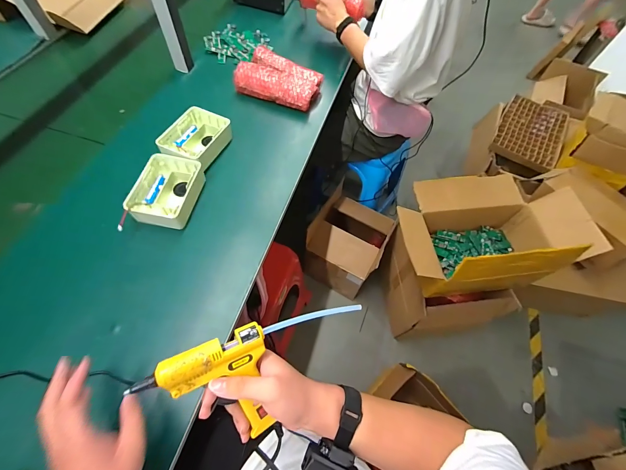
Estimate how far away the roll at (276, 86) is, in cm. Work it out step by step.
Edges: (233, 74), (314, 97)
Actual span ≈ 22.2 cm
Apparent span = sqrt((314 - 233)^2 + (97 - 74)^2) = 84 px
Focal length ≈ 290 px
Depth = focal length * actual span / apparent span = 290 * 22.2 / 84 = 76.6 cm
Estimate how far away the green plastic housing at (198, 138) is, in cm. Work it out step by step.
Edges: (155, 142), (230, 120)
Actual span ≈ 17.8 cm
Apparent span = sqrt((230 - 155)^2 + (142 - 120)^2) = 78 px
Depth = focal length * actual span / apparent span = 290 * 17.8 / 78 = 66.2 cm
